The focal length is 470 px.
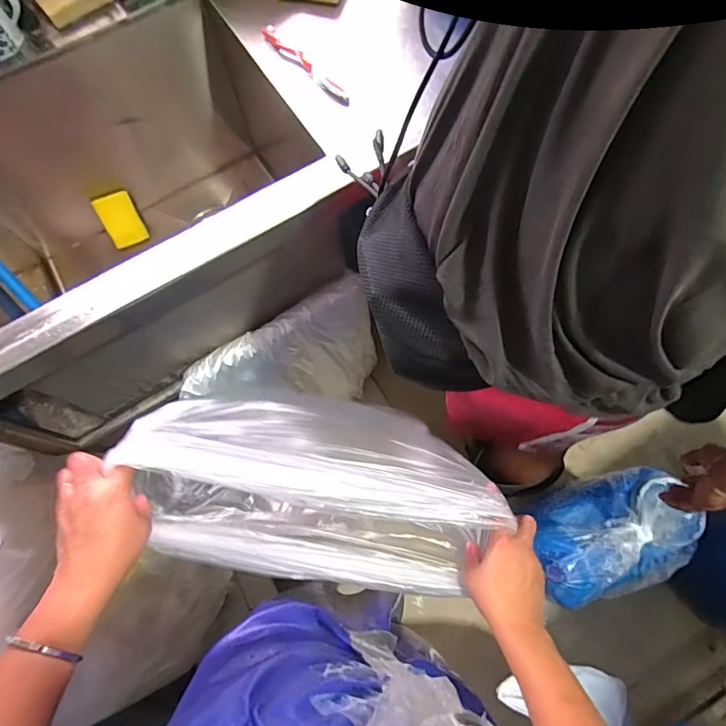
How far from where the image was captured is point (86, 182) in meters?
1.006

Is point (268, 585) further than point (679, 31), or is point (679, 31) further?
point (268, 585)

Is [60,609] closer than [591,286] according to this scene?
No

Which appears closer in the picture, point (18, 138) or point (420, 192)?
point (420, 192)

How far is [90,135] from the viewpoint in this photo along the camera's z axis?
960mm

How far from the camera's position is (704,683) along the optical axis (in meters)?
1.104

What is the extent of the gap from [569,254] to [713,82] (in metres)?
0.107

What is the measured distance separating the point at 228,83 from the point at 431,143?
2.324ft

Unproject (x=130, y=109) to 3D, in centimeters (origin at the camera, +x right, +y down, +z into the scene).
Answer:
(-49.2, -53.7, 99.3)

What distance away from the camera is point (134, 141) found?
40.94 inches

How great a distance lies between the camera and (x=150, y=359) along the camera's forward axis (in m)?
0.780

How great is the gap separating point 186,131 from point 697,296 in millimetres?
1150

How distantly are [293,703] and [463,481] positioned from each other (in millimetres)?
296

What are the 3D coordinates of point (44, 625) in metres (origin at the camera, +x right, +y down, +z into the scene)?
(-0.257, 0.211, 0.377)

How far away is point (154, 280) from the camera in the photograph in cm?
56.8

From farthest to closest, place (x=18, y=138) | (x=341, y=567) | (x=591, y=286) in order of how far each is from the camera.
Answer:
(x=18, y=138) → (x=341, y=567) → (x=591, y=286)

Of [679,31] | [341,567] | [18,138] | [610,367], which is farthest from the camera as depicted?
[18,138]

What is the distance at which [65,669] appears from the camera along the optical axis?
1.230 feet

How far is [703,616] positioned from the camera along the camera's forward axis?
1.085 meters

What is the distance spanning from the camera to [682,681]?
1.136 meters

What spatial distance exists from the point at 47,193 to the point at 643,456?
4.999 feet

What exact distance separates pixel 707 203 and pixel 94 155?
1117 mm

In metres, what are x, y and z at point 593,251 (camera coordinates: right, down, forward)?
(0.141, -0.068, 0.286)
